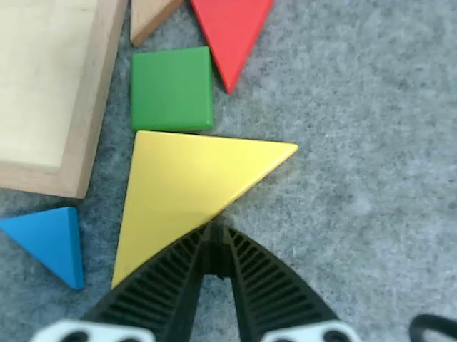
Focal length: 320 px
- How far does the camera sit from the red triangle near column 230, row 32?
A: 21.1cm
B: 14.1cm
- B
- I'd like to know the width of the green square.
A: 7.5cm
B: 2.5cm
C: 3.6cm
D: 5.2cm
- C
